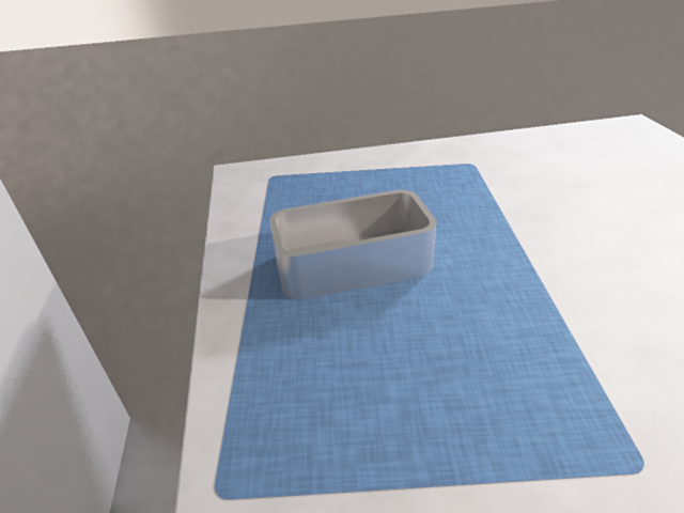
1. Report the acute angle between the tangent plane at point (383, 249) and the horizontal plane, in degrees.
90
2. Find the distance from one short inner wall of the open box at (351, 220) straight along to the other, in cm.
16.1
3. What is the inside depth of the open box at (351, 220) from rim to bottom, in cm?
5.2
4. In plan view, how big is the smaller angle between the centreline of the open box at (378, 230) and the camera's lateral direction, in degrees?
14
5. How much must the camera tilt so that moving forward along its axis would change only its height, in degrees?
53
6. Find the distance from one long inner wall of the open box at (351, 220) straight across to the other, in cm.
8.0
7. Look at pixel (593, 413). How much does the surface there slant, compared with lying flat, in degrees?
0
